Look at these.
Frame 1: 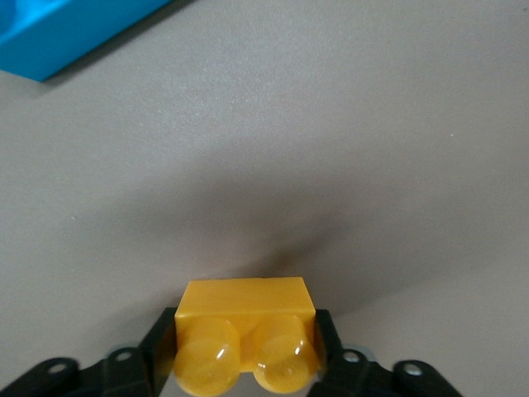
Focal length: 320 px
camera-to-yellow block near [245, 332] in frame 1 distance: 0.137 metres
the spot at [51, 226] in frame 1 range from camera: 0.162 metres
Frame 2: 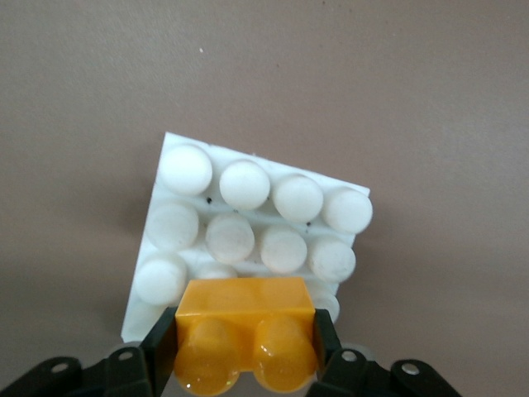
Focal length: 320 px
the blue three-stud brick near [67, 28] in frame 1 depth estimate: 0.125 metres
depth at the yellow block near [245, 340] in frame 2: 0.140 metres
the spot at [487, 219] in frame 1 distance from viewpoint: 0.180 metres
